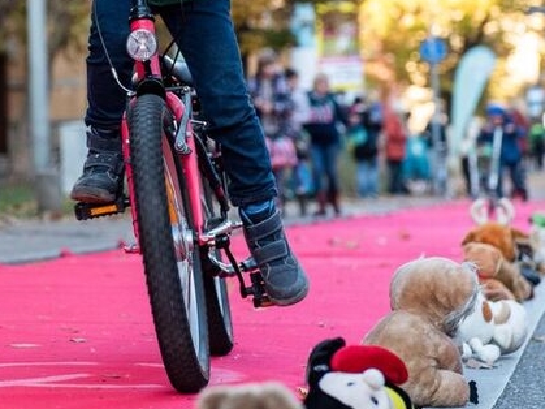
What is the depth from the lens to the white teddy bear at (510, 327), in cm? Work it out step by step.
Opposite edges: (508, 299), (511, 353)
Physical span across the line of sight ≈ 20.1 cm
Apparent span = √((511 - 508)² + (353 - 299)²) = 54 px
Focal length ≈ 1960 px
Depth = focal length × physical span / apparent span = 1960 × 20.1 / 54 = 729.6 cm
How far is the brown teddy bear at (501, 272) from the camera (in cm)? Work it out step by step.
Opposite edges: (475, 242), (518, 301)
Physical span across the line of sight ≈ 31.8 cm
Apparent span = √((518 - 475)² + (301 - 242)²) = 73 px
Depth = focal length × physical span / apparent span = 1960 × 31.8 / 73 = 853.8 cm
